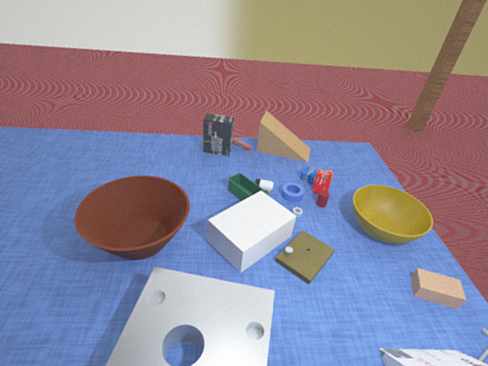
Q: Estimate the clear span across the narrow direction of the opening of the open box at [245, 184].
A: 4 cm
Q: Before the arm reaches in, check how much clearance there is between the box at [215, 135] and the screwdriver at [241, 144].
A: 2 cm
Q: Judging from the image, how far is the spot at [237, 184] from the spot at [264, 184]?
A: 7 cm
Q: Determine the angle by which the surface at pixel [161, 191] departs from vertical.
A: 29 deg
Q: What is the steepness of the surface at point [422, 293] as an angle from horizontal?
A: 90 deg
